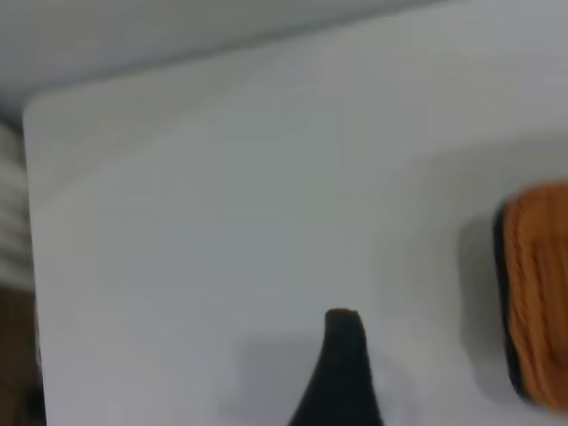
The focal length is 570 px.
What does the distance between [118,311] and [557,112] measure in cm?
54.1

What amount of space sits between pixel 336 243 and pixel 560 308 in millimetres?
230

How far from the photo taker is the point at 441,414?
0.584 m

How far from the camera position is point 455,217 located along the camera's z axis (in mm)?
634

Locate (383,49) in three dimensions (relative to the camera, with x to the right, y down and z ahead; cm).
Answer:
(12.0, -19.8, 69.7)

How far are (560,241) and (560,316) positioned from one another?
74 mm

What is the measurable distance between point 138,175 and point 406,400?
15.47 inches

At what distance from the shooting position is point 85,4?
1.999 ft

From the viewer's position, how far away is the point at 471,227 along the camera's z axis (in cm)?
62.9

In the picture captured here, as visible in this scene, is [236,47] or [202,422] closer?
[202,422]

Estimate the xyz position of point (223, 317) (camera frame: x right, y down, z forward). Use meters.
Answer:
(-0.067, 0.116, 0.630)

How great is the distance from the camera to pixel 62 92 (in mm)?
725

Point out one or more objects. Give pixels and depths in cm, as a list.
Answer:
- brown basket [546,306]: 55.4 cm

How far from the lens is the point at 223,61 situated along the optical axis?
0.715 meters

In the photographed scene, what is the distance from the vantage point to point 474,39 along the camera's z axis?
687 mm

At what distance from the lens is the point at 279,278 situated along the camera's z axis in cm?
63.5
